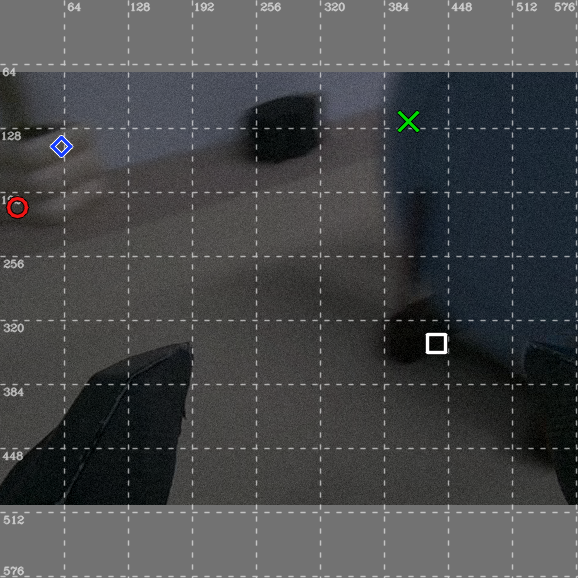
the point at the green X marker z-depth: 22 cm
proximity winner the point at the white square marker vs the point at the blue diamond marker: The point at the white square marker
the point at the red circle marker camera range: 47 cm
